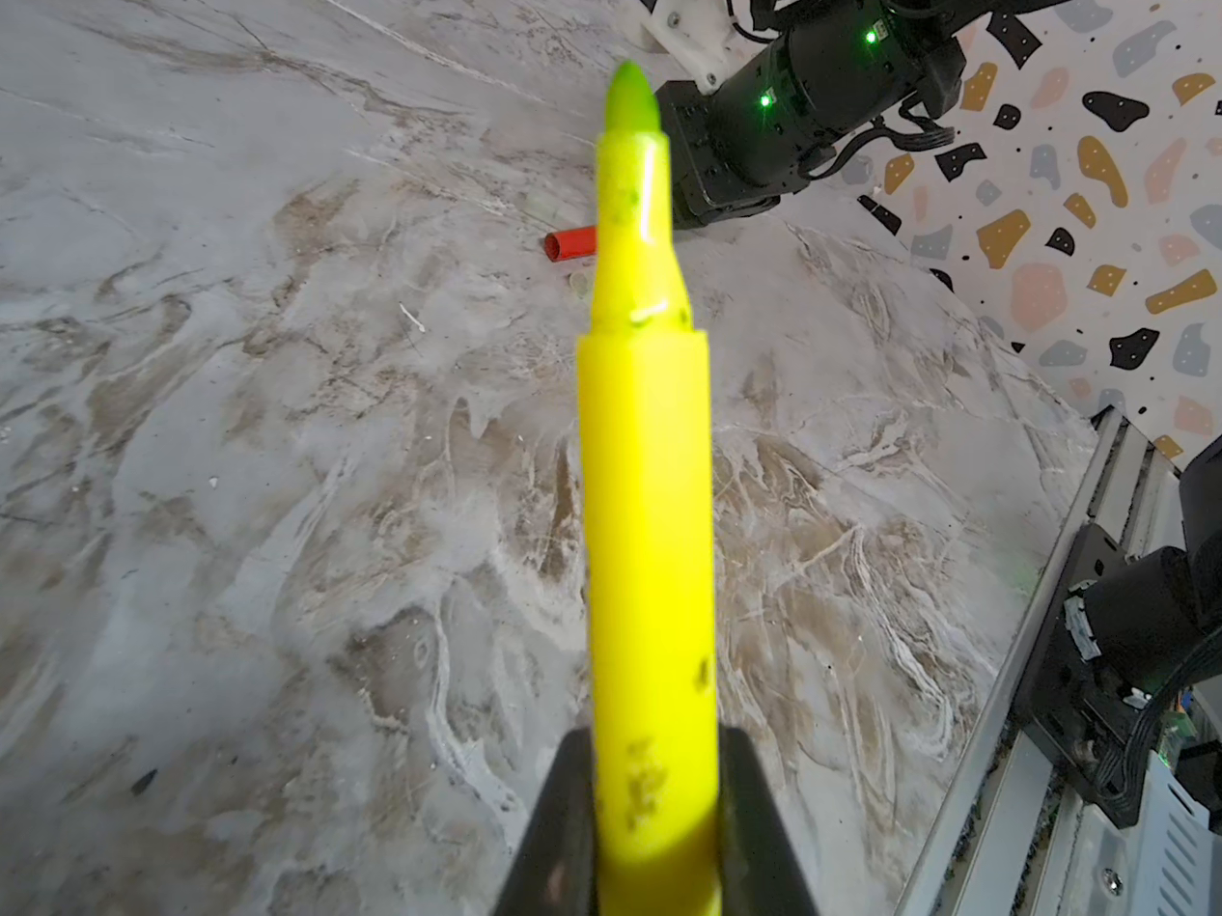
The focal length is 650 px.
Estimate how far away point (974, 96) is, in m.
0.62
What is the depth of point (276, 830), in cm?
18.3
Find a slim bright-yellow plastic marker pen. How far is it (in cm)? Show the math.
Position in the image: (668, 769)
Edges: (584, 510), (712, 506)
Size in pixels = √((712 − 584)² + (510 − 506)²) = 128 px
Actual size ≈ 1.3 cm
Distance = focal length × actual size ÷ size in pixels = 650 × 1.3 ÷ 128 = 6.6 cm
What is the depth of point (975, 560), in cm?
39.5
